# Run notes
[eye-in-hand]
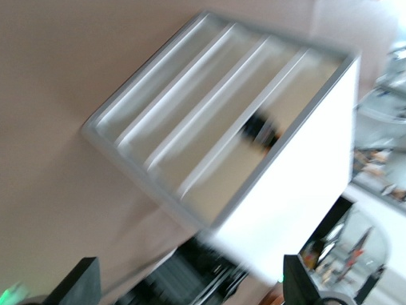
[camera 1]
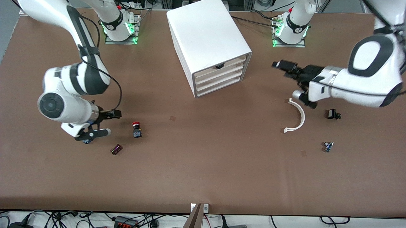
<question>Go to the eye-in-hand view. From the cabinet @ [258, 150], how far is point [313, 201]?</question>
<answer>Somewhere around 18.9 cm.</answer>
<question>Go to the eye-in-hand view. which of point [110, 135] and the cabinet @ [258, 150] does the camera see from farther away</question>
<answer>Point [110, 135], I'd say.</answer>
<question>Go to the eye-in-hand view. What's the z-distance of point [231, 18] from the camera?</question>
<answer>Somewhere near 47.5 cm.</answer>
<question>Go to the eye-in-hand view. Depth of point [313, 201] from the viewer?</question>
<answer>It's about 49.8 cm away.</answer>
